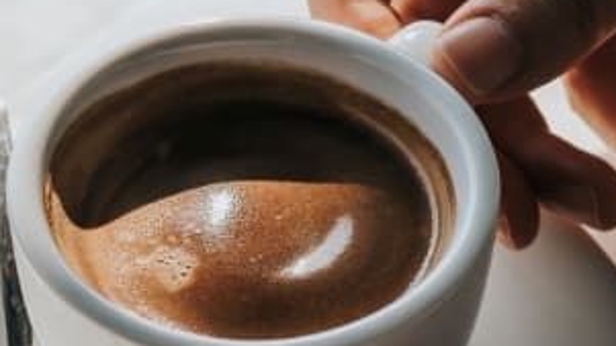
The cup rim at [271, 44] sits 487 millimeters from the camera.
